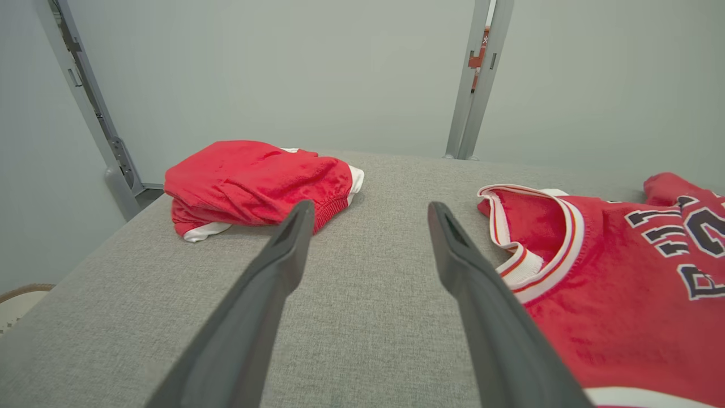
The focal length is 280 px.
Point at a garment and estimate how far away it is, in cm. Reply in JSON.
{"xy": [240, 183], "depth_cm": 26.5}
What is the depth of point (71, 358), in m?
0.177
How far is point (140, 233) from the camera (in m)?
0.290
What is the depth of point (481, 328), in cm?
6.4
